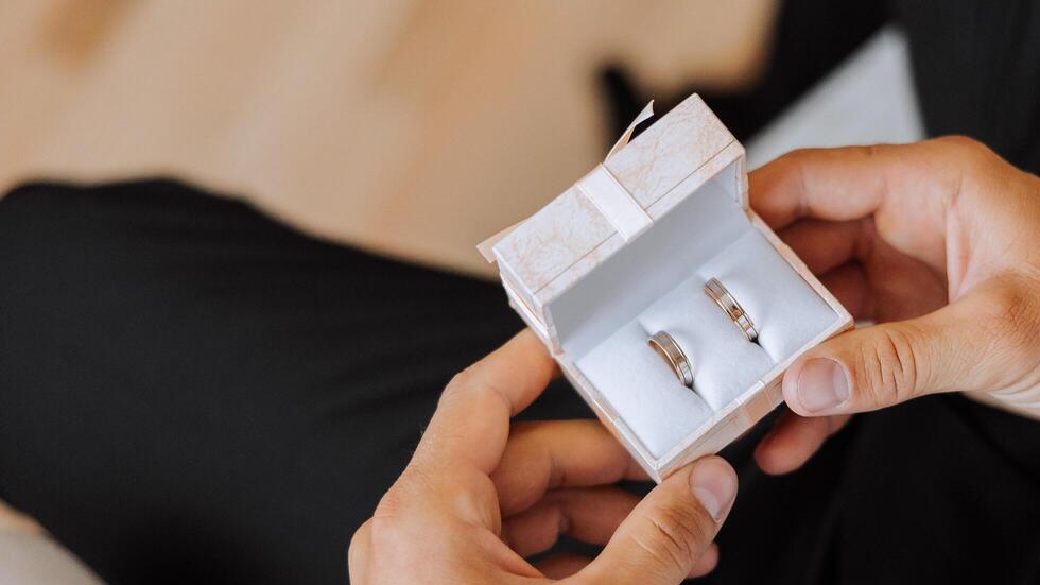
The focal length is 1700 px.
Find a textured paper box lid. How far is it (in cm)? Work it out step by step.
Pixel: (612, 206)
Endpoints: (506, 287), (721, 124)
Span in pixels = √((721 − 506)² + (287 − 124)²) = 270 px
Actual span ≈ 7.4 cm
Distance from the camera = focal length × actual span ÷ span in pixels = 1700 × 7.4 ÷ 270 = 46.6 cm
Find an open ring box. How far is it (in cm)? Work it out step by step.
Pixel: (659, 286)
Endpoints: (612, 151), (724, 444)
Span in pixels = √((724 − 612)² + (444 − 151)²) = 314 px
Actual span ≈ 9.3 cm
Distance from the camera = focal length × actual span ÷ span in pixels = 1700 × 9.3 ÷ 314 = 50.4 cm
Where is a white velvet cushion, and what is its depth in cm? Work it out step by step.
Pixel: (707, 343)
Endpoints: (613, 409), (800, 277)
Span in pixels = √((800 − 613)² + (409 − 277)²) = 229 px
Actual span ≈ 6.8 cm
Distance from the camera = focal length × actual span ÷ span in pixels = 1700 × 6.8 ÷ 229 = 50.5 cm
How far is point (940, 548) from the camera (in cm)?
53.2
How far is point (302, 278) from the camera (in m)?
0.595
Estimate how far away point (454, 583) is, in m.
0.457
